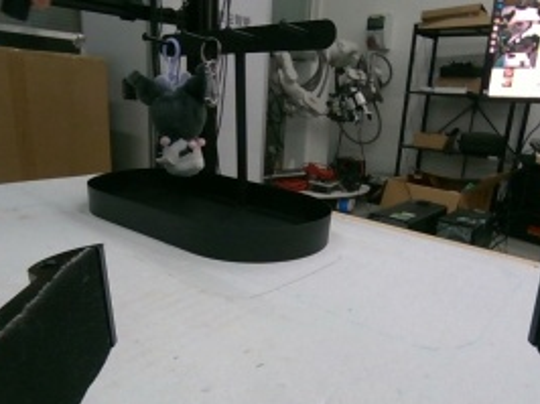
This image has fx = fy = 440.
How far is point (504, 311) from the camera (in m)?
0.303
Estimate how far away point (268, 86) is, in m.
2.773
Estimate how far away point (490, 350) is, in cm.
25.5
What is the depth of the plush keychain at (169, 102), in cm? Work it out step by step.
Actual size ≈ 14.9 cm
Endpoints: (169, 39), (169, 171)
Size in pixels = 171 - 39 = 132 px
Distance from the camera = focal length * actual size / size in pixels = 440 * 14.9 / 132 = 49.7 cm
